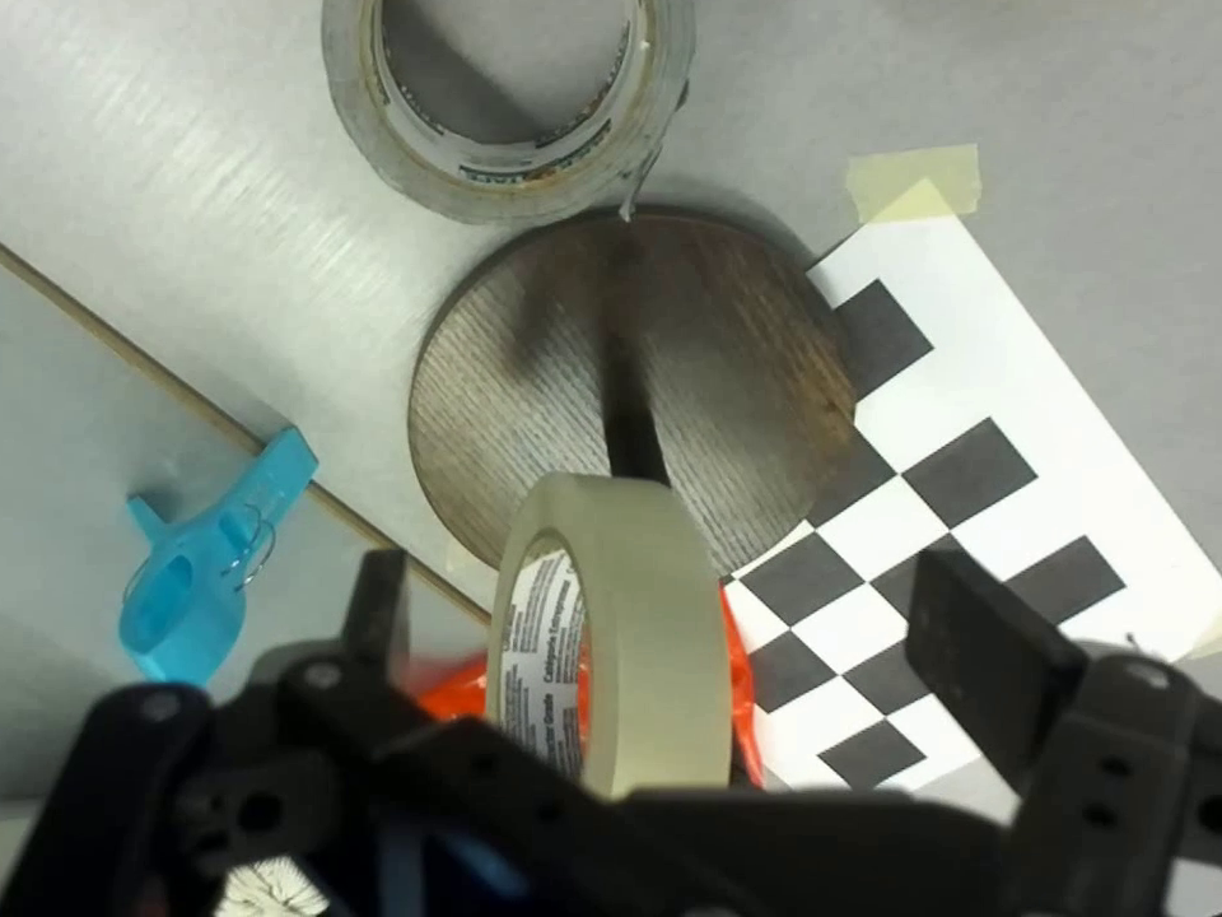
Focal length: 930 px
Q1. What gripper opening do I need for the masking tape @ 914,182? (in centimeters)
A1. The masking tape @ 914,182: about 2.3 centimeters.

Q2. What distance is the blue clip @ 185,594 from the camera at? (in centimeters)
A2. Somewhere near 31.5 centimeters.

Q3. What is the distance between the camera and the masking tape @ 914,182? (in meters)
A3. It's roughly 0.325 meters from the lens.

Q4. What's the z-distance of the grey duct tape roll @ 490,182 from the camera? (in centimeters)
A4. 28.6 centimeters.

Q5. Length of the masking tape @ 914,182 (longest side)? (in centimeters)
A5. close to 4.4 centimeters

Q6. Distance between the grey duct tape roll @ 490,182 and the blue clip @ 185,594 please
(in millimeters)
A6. Just about 169 millimeters.

